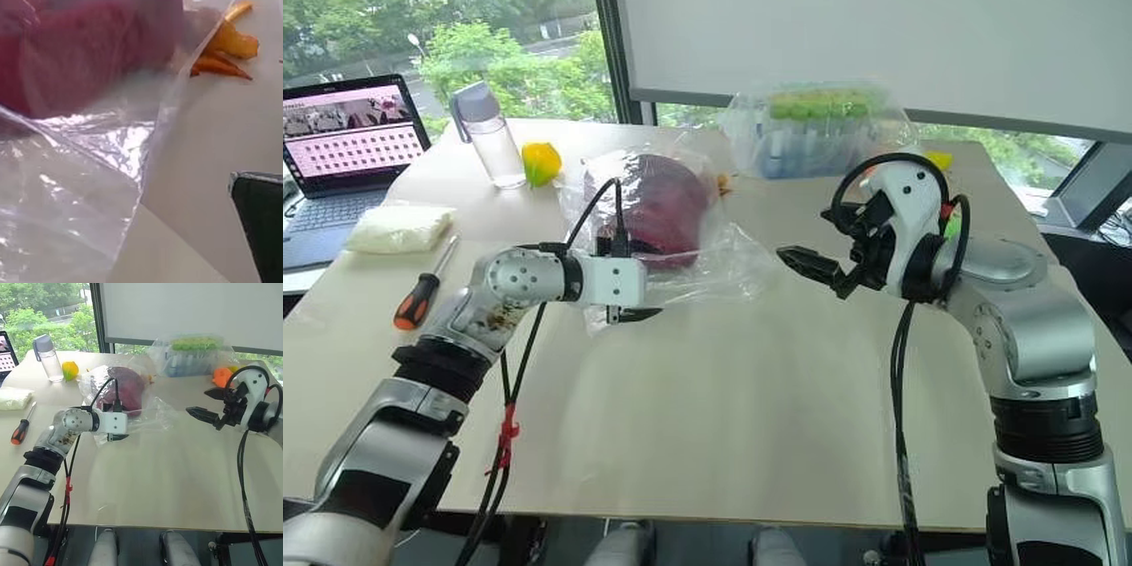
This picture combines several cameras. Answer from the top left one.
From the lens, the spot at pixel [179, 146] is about 33 cm away.
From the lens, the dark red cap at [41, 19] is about 31 cm away.
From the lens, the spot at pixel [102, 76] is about 35 cm away.
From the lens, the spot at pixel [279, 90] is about 43 cm away.
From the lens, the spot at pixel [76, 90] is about 33 cm away.
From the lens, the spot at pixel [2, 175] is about 27 cm away.
